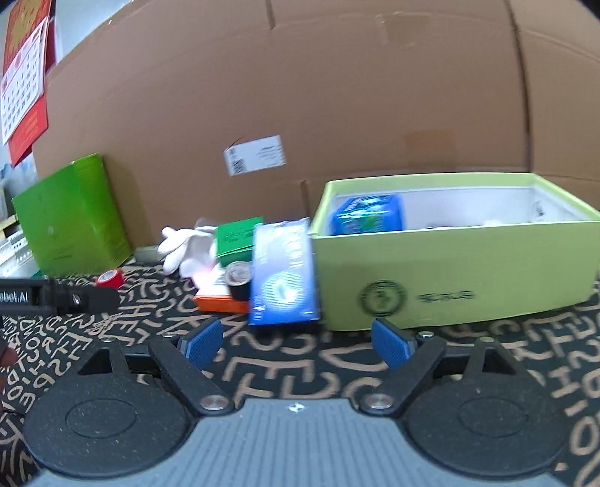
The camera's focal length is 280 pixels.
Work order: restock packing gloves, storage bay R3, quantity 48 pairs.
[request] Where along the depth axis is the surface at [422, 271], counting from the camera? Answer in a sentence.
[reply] From the lens, the surface at [422, 271] is about 183 millimeters away.
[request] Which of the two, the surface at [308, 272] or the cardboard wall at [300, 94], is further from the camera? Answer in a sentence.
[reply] Of the surface at [308, 272] and the cardboard wall at [300, 94], the more remote from the camera is the cardboard wall at [300, 94].
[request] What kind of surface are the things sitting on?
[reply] They are on a table covered with a black cloth printed with pale lettering.
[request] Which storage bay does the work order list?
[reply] Bay R3
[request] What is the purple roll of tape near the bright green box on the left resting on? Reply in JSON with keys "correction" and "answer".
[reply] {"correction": "The roll of tape is red, not purple.", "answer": "a dark cloth with pale lettering"}
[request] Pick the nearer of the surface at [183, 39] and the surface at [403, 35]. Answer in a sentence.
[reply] Depth-wise, of the surface at [183, 39] and the surface at [403, 35], the nearer is the surface at [403, 35].
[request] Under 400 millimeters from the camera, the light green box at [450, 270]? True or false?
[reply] true
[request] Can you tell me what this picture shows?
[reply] A robot gripper with dark jaws and blue tips faces a table holding an open pale green box, some smaller packages, a white glove and a roll of red tape, with cardboard standing behind them.
